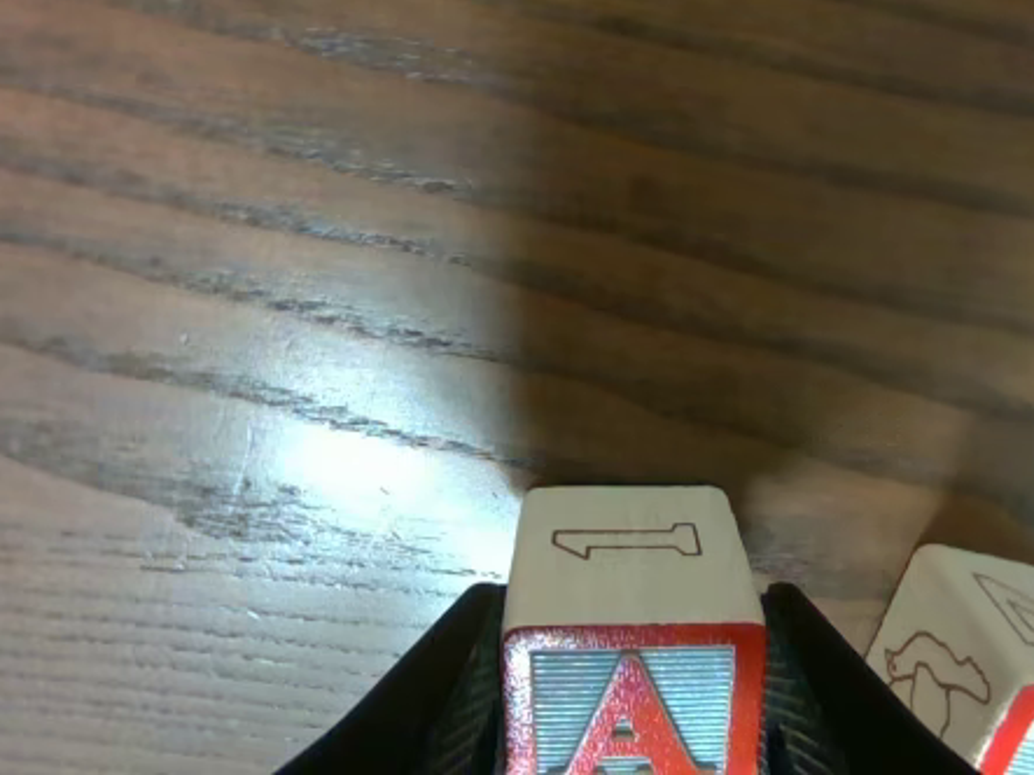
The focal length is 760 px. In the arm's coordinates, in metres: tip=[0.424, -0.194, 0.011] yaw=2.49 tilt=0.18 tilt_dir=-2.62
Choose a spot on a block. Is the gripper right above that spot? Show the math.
Block: at (633, 626)
Going straight down, the gripper lands at: (619, 623)
Gap right in the picture ≈ 0.001 m
Gap up in the picture ≈ 0.008 m
Picture right, in the arm's axes = (cos(yaw), sin(yaw)) = (cos(2.49), sin(2.49)) = (-0.795, 0.606)
Picture up, in the arm's axes = (-sin(yaw), cos(yaw)) = (-0.606, -0.795)
Move = gap right × picture right + gap up × picture up = 0.001 × (-0.795, 0.606) + 0.008 × (-0.606, -0.795) = (-0.006, -0.006) m
Goal = tip + move = (0.424, -0.194) + (-0.006, -0.006) = (0.418, -0.200) m
Distance to move = √((-0.006)² + (-0.006)²) = 0.008 m
Lined up (within 0.02 m)? 0.008 < 0.02, so yes
